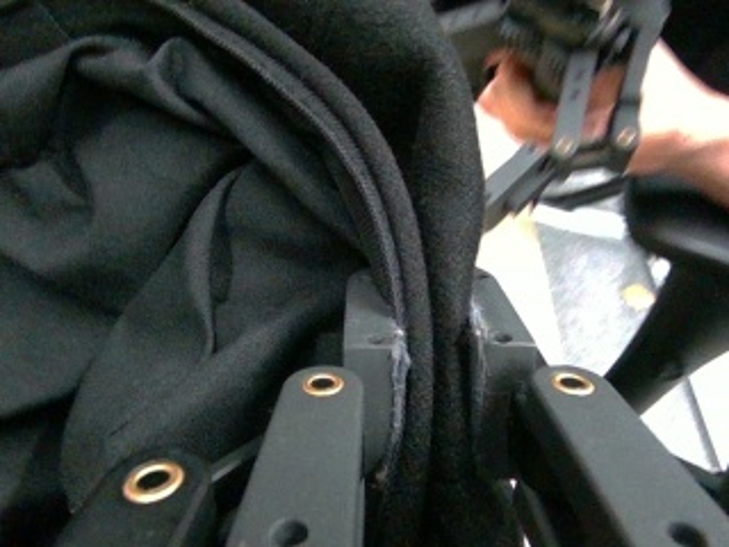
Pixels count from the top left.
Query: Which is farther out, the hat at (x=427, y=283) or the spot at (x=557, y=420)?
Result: hat at (x=427, y=283)
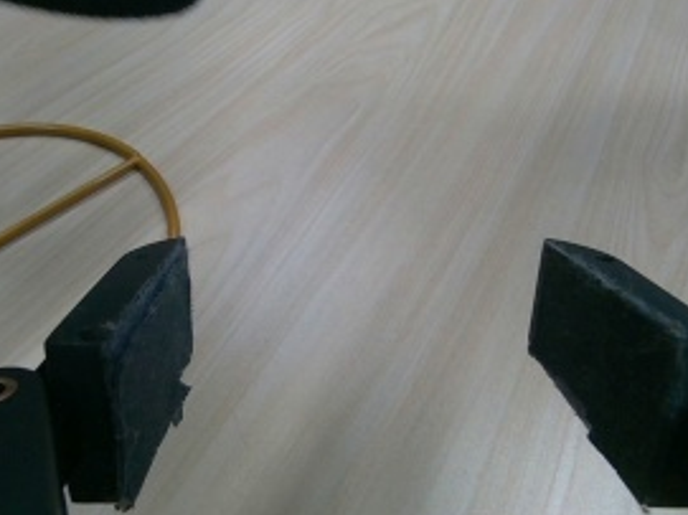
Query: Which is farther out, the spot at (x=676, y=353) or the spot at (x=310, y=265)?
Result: spot at (x=310, y=265)
